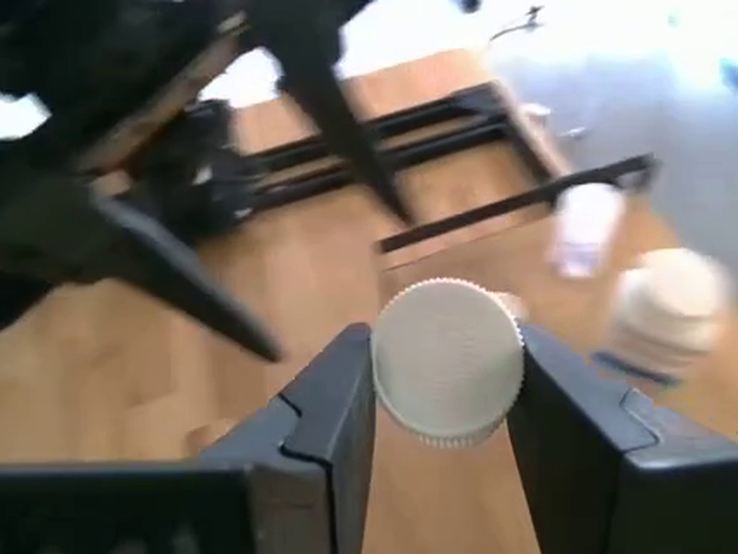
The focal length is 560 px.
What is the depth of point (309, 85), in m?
0.172
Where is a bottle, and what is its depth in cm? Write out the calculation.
Pixel: (445, 361)
Edge pixels: (447, 278), (447, 446)
Size in the image = 446 - 278 = 168 px
True size ~ 2.8 cm
Distance = focal length * true size / size in the image = 560 * 2.8 / 168 = 9.3 cm
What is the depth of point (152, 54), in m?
0.151
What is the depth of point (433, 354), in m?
0.094
